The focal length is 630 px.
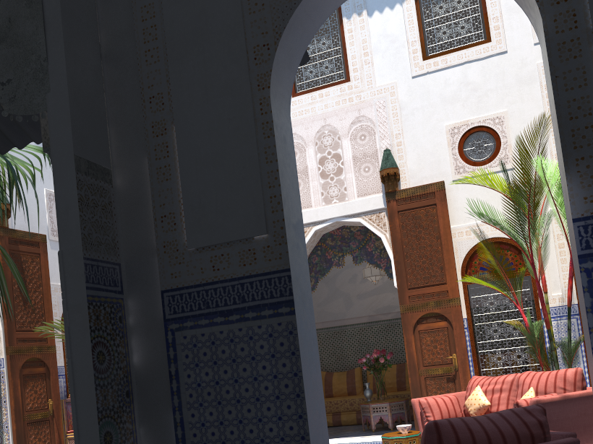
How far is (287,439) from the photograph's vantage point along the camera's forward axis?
1.67m

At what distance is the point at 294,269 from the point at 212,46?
75cm

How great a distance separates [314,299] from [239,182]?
23.8 feet

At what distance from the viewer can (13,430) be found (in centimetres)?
547

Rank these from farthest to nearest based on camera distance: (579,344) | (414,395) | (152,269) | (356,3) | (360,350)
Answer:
(360,350)
(356,3)
(414,395)
(579,344)
(152,269)

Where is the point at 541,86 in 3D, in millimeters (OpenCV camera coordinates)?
(2244, -1223, 6168)

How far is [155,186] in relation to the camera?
1949 millimetres

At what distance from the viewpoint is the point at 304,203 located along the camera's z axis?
6782 millimetres

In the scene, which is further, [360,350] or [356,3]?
[360,350]

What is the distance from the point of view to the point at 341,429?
745 centimetres

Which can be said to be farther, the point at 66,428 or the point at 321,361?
the point at 321,361

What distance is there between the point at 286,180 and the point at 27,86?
2.53 feet

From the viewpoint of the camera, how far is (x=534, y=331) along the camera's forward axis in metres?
5.22

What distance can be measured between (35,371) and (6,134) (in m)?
3.54

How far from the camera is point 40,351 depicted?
19.5 ft

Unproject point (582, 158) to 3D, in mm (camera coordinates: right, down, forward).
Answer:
(669, -144, 1549)

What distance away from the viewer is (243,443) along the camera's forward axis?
1.71 metres

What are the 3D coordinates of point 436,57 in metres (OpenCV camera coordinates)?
(1.36, -1.58, 6.56)

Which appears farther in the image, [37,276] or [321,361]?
[321,361]

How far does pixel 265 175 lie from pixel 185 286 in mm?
402

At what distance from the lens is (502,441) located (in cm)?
220

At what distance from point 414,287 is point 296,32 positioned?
15.4 feet

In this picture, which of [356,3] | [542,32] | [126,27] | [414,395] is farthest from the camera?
[356,3]
